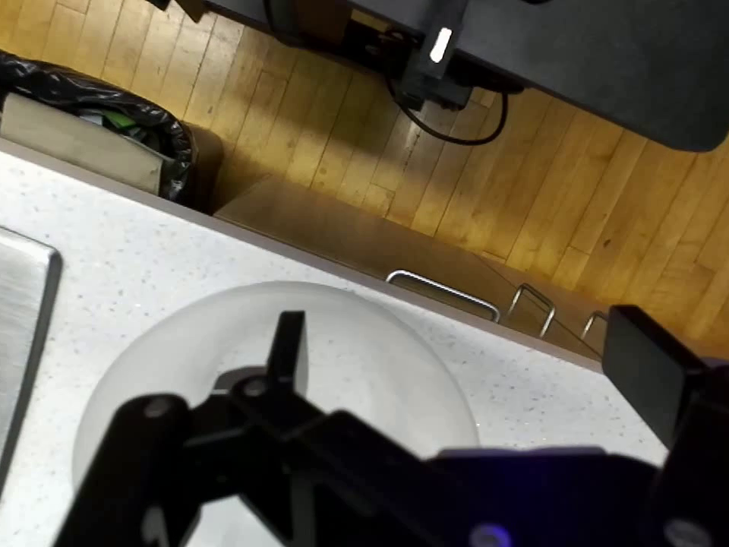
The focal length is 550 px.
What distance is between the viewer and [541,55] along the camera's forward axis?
13.88 inches

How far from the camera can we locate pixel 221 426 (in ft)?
0.36

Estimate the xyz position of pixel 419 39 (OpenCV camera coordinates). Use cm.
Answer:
(3.5, -15.1, 35.7)

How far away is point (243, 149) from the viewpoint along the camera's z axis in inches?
45.66

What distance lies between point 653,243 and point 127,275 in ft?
4.15

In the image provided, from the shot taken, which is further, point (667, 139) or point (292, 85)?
point (292, 85)

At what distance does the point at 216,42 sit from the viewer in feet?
3.62

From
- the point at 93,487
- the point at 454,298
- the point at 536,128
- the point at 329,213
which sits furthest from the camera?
the point at 536,128

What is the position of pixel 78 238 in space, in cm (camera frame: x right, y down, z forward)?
(-16.8, -2.0, 32.2)

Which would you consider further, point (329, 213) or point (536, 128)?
point (536, 128)

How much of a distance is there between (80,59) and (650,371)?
123.8cm

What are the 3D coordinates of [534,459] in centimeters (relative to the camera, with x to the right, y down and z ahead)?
(2.8, 3.1, 9.3)

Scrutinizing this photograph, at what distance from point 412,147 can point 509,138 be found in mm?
210

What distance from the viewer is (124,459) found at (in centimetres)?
9.2

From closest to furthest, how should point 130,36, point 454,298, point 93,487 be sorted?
1. point 93,487
2. point 454,298
3. point 130,36

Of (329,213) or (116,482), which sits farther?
(329,213)

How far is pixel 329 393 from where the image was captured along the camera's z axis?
1.169 feet

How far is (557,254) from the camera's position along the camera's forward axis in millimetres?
1280

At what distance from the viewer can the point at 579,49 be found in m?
0.35

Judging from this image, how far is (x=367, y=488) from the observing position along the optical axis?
79 millimetres

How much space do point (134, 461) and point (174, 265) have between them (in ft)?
0.83

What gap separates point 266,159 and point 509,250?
1.899 ft
